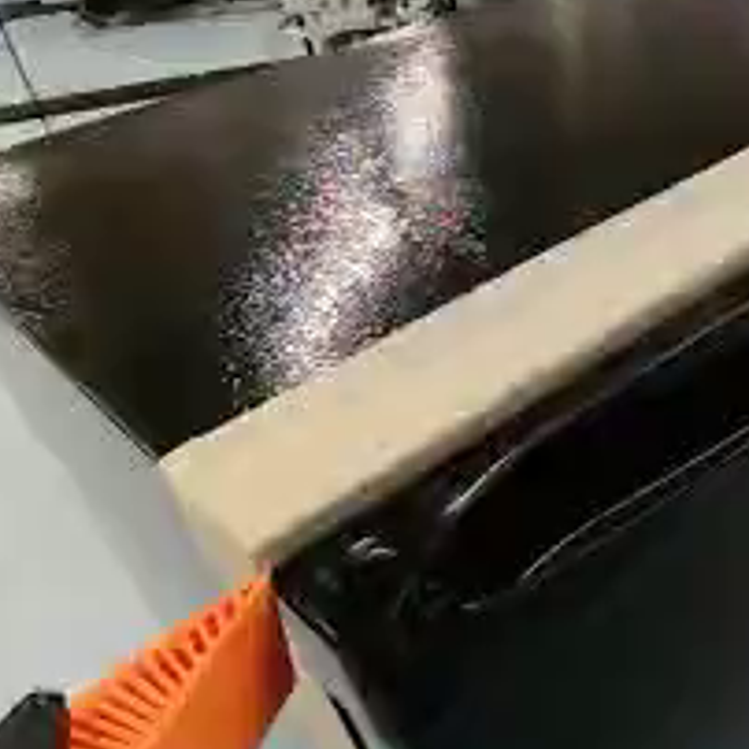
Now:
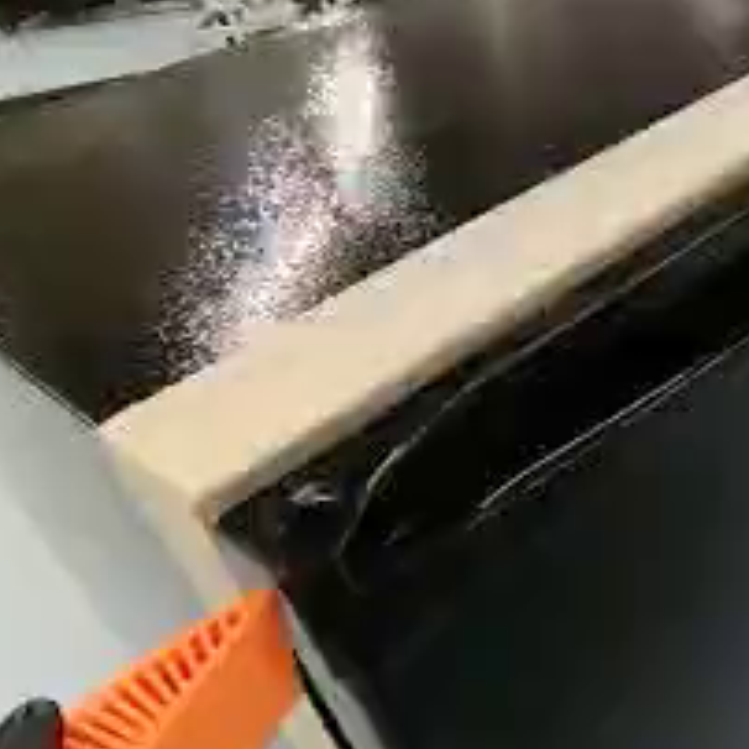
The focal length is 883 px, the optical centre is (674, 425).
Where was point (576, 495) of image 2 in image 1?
[637, 551]
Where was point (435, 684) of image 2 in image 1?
[483, 743]
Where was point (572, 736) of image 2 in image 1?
out of view
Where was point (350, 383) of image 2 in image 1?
[411, 427]
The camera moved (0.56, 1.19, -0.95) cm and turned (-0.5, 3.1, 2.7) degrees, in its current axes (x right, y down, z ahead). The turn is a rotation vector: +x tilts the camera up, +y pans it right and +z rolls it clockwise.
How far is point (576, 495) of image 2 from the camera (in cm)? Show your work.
In image 1: (637, 551)
Lens distortion: small
With the camera's turn undone = (637, 551) rotated by (0.5, -3.1, -2.7) degrees = (595, 546)
Shift in y = 546 - 495 = 51 px
Pixels from centre = 546 - 425 = 121 px
Depth = (focal length * move down - pixels from centre * move ahead) / shift = (883 * 1.19 - 121 * (-0.95)) / 51 = (1050.77 - (-114.95)) / 51 = 1165.72 / 51 = 22.9 cm
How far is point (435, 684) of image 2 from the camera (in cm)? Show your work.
In image 1: (483, 743)
Lens distortion: small
With the camera's turn undone = (483, 743) rotated by (0.5, -3.1, -2.7) degrees = (448, 748)
Shift in y = 748 - 684 = 64 px
Pixels from centre = 748 - 425 = 323 px
Depth = (focal length * move down - pixels from centre * move ahead) / shift = (883 * 1.19 - 323 * (-0.95)) / 64 = (1050.77 - (-306.85)) / 64 = 1357.62 / 64 = 21.2 cm
